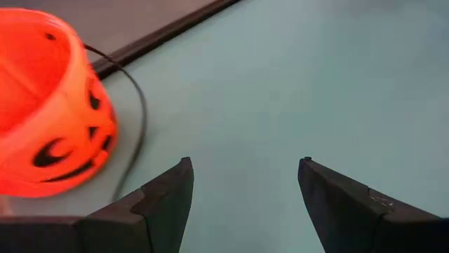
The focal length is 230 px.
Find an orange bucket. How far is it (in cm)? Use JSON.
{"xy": [58, 122], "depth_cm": 18.1}
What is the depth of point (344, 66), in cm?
37.9
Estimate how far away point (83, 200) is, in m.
0.27
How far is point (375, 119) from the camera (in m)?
0.33
